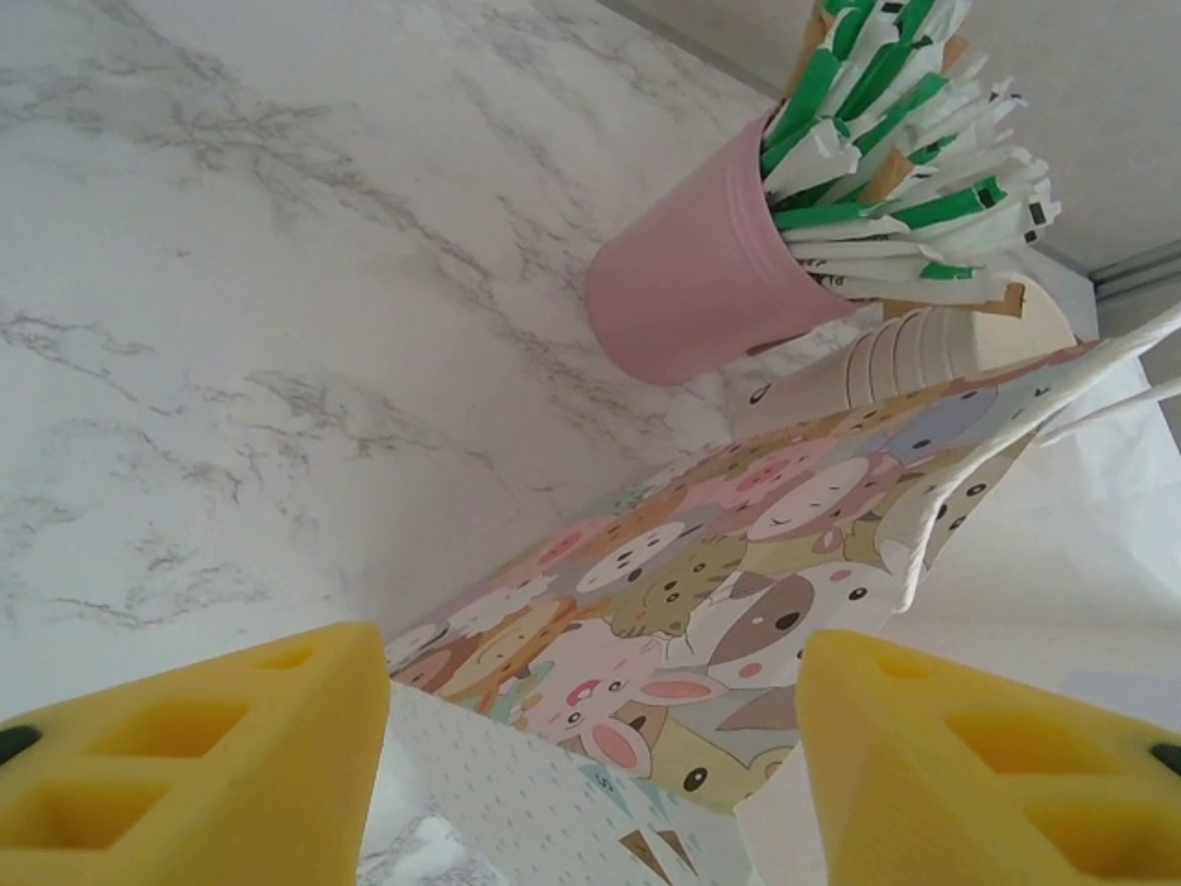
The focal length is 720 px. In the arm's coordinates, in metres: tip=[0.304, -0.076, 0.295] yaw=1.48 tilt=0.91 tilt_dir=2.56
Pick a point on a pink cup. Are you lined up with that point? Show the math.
Pink cup: pixel (698, 287)
Going straight down, the gripper lands at: (284, 637)
Error right in the image ≈ 0.169 m
Error up in the image ≈ 0.180 m
Image right, in the arm's axes = (cos(yaw), sin(yaw)) = (cos(1.48), sin(1.48)) = (0.091, 0.996)
Image up, in the arm's axes = (-sin(yaw), cos(yaw)) = (-0.996, 0.091)
Move = error right × image right + error up × image up = 0.169 × (0.091, 0.996) + 0.180 × (-0.996, 0.091) = (-0.164, 0.185) m
New position = tip + move = (0.304, -0.076) + (-0.164, 0.185) = (0.140, 0.109) m
Length of the move = √((-0.164)² + 0.185²) = 0.247 m
Lined up (within 0.02 m)? 0.247 ≥ 0.02, so no
